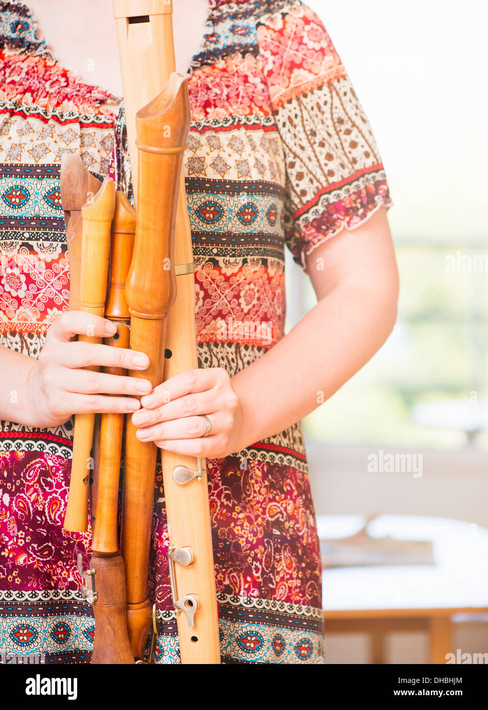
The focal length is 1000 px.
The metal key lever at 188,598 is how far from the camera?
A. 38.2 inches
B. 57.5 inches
A. 38.2 inches
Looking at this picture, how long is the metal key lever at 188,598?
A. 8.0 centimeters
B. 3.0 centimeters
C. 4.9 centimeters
A. 8.0 centimeters
